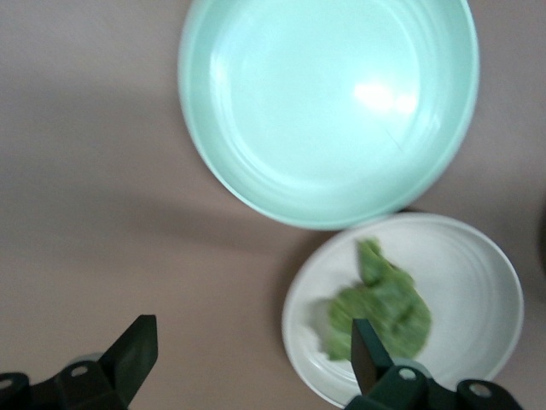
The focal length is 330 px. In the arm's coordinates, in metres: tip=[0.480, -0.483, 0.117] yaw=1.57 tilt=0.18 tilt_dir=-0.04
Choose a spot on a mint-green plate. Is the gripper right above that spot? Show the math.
Mint-green plate: at (328, 108)
Spot straight below the gripper: (264, 243)
Error right in the picture ≈ 0.051 m
Error up in the picture ≈ 0.109 m
Picture right, in the arm's axes = (cos(yaw), sin(yaw)) = (cos(1.57), sin(1.57)) = (0.001, 1.000)
Picture up, in the arm's axes = (-sin(yaw), cos(yaw)) = (-1.000, 0.001)
Move = error right × picture right + error up × picture up = 0.051 × (0.001, 1.000) + 0.109 × (-1.000, 0.001) = (-0.109, 0.051) m
Target = tip + move = (0.480, -0.483) + (-0.109, 0.051) = (0.371, -0.432) m
Distance to move = √((-0.109)² + 0.051²) = 0.120 m
Lined up (within 0.02 m)? 0.120 ≥ 0.02, so no
